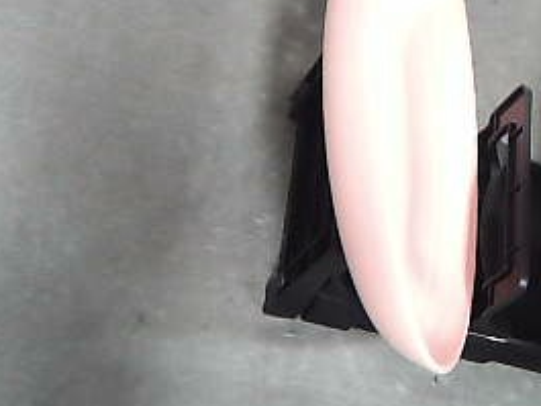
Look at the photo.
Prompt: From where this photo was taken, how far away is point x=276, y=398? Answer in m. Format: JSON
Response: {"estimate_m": 0.410}

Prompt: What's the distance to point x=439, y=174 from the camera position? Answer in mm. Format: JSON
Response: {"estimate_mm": 399}

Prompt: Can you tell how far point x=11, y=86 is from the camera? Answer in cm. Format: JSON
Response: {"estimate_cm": 43.3}

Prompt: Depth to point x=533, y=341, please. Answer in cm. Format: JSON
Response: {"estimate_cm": 43.4}

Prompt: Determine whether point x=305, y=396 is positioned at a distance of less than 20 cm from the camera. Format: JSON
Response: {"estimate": false}

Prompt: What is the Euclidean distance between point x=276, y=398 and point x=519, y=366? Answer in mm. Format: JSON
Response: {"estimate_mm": 131}

